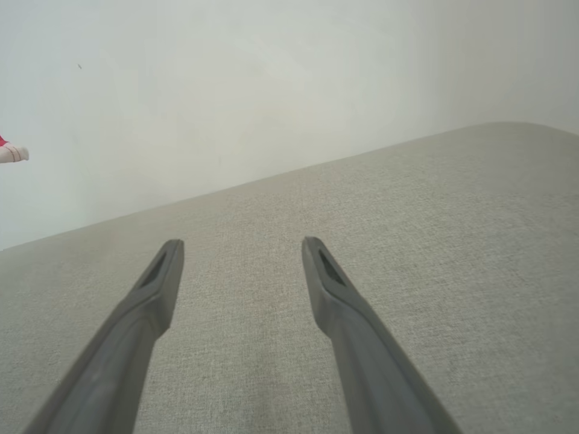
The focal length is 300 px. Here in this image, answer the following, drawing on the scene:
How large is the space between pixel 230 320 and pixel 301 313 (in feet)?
0.180

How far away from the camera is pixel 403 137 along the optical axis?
0.616 m

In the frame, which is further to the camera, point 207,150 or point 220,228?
point 207,150

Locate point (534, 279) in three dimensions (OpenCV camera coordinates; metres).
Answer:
(0.160, 0.042, 0.204)

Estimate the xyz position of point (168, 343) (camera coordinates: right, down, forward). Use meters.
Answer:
(-0.092, 0.097, 0.210)

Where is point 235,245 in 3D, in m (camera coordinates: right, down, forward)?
(-0.055, 0.029, 0.298)

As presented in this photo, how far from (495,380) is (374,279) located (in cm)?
9.1

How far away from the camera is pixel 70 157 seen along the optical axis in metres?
0.585

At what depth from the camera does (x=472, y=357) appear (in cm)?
17.1

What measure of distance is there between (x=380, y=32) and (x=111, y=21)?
0.458 meters

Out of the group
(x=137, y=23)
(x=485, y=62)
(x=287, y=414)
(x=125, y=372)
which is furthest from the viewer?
(x=485, y=62)

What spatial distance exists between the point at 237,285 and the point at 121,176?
0.511m

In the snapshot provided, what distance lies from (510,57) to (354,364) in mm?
689

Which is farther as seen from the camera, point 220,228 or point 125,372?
point 220,228

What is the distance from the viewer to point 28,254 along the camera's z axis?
0.420 meters

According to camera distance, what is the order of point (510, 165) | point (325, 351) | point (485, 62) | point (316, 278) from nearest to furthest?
point (316, 278) → point (325, 351) → point (510, 165) → point (485, 62)

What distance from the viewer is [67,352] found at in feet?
0.720

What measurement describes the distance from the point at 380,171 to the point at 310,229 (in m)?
0.142

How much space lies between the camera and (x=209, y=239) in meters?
0.321

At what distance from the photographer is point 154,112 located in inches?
22.11

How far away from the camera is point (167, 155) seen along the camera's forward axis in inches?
23.68

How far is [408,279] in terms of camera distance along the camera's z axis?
22.2 cm

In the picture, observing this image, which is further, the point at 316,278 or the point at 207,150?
the point at 207,150
